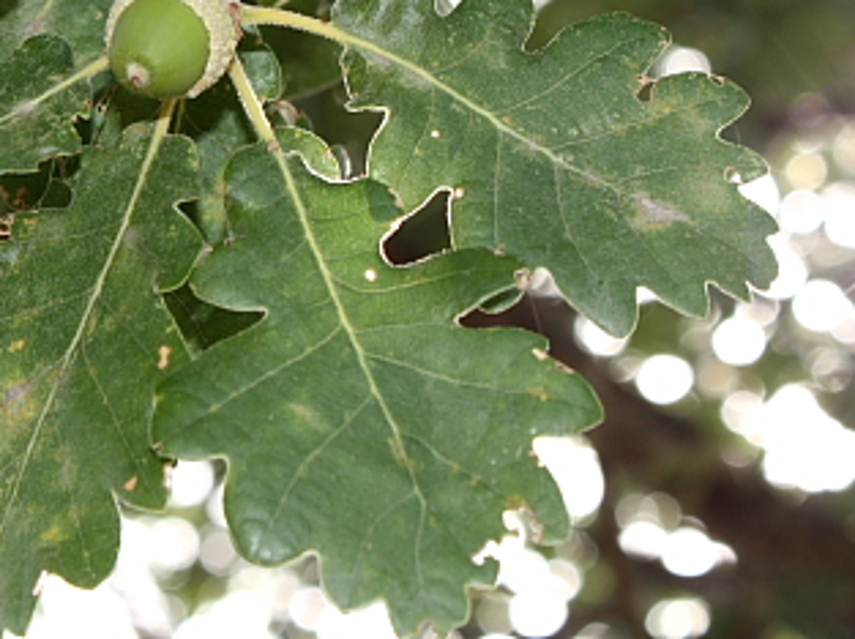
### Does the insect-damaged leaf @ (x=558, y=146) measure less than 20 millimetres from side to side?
No

